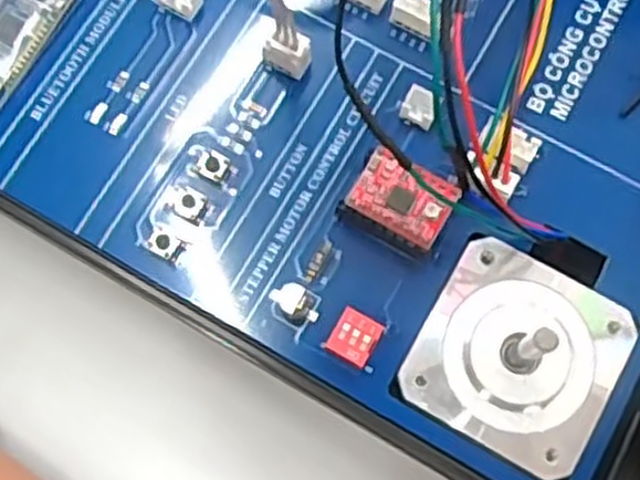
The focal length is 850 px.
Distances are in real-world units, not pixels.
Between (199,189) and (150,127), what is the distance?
0.066 ft

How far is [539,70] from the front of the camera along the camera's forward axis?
20.4cm

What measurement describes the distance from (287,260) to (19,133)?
0.070m

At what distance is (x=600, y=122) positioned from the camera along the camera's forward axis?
0.660 ft

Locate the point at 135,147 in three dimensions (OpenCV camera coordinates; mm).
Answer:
(-43, -22, 198)

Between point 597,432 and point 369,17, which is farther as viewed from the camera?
point 369,17

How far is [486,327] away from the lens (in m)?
0.187

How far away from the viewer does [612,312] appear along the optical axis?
0.618 ft

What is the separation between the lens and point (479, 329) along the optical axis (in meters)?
0.187

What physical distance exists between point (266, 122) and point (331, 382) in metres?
0.062

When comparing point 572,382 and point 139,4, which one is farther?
point 139,4

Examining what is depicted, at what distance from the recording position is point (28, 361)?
22.2 centimetres

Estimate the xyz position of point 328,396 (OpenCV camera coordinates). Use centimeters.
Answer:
(0.2, 3.4, 18.5)

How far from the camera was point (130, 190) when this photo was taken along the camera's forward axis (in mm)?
196

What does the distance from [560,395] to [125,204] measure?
0.346ft

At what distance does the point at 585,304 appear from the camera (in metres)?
0.189

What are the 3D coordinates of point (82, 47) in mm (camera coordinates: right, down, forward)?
(-57, -46, 203)

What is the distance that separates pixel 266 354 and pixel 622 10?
0.396 feet

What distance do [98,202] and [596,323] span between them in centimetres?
11.5

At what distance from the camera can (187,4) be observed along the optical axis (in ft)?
0.662
